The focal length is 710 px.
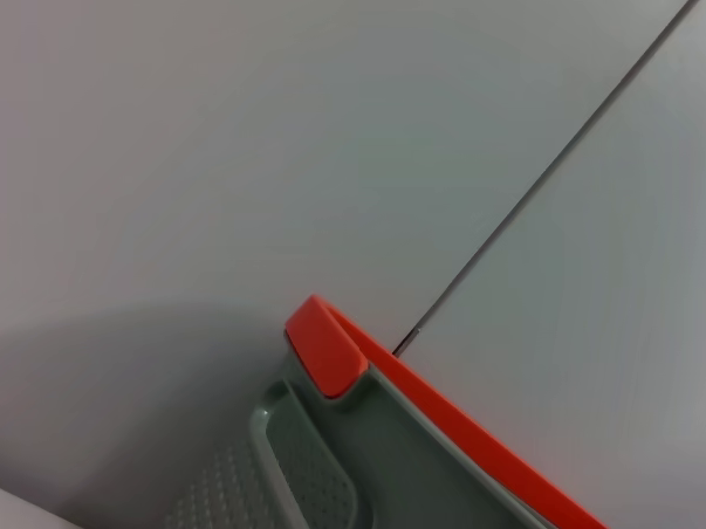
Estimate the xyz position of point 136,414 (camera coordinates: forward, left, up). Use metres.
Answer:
(0.427, 0.129, -0.090)

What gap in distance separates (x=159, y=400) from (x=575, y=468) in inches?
12.96

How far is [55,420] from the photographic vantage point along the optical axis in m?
0.41

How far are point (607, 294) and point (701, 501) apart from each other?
23.7cm

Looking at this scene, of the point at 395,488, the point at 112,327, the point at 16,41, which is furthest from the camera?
the point at 112,327

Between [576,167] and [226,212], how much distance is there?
0.798 feet

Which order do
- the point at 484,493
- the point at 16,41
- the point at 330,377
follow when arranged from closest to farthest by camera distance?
the point at 484,493 → the point at 330,377 → the point at 16,41

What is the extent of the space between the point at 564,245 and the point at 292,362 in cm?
25.2

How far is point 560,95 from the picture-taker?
476 millimetres

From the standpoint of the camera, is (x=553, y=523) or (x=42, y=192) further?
(x=553, y=523)

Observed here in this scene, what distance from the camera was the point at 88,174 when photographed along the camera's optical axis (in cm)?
38.7

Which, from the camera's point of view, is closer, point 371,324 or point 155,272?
point 155,272

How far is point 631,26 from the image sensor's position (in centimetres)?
48.2

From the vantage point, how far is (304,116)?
420mm

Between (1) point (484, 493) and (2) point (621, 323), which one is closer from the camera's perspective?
(1) point (484, 493)

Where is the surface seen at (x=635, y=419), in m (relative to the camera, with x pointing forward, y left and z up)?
(0.573, -0.225, -0.124)

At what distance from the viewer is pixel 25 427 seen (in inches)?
16.01

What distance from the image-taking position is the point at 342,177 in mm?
437

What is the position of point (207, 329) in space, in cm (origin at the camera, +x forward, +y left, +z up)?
(43.0, 8.8, -3.9)

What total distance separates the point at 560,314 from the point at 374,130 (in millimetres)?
200

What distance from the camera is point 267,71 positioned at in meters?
0.41

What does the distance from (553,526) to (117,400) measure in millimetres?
326

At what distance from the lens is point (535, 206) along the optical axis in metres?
0.49
